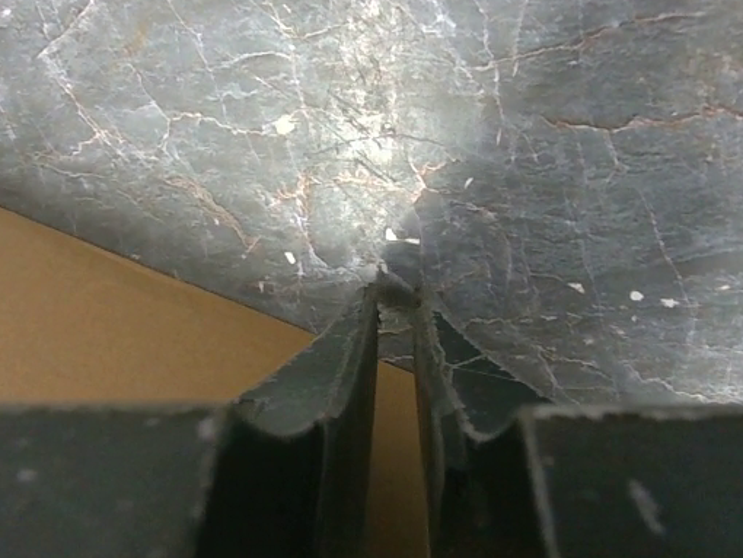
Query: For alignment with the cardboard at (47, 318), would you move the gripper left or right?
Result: Relative to the end effector, the cardboard falls on the left.
